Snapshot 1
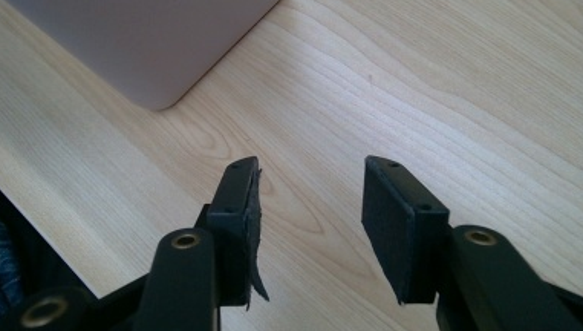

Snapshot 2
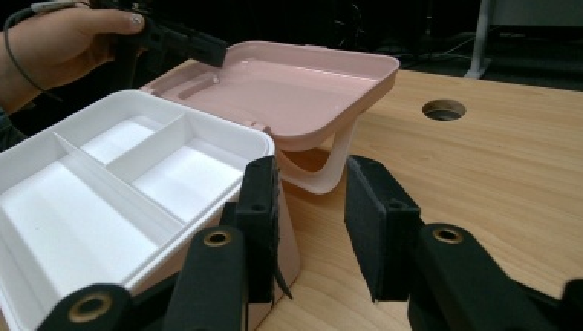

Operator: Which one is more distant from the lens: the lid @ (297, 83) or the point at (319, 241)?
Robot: the lid @ (297, 83)
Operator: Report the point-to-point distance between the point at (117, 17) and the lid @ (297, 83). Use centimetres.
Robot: 19.3 centimetres
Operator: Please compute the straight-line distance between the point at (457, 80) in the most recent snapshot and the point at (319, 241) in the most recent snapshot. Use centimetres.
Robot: 31.6 centimetres
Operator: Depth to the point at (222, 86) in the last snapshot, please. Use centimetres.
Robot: 37.7 centimetres
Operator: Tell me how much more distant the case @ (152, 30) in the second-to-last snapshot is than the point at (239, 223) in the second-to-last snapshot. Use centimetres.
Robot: 9.4 centimetres
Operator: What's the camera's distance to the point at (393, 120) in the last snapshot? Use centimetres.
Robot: 41.9 centimetres
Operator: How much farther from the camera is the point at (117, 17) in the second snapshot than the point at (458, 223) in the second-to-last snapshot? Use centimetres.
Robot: 12.0 centimetres
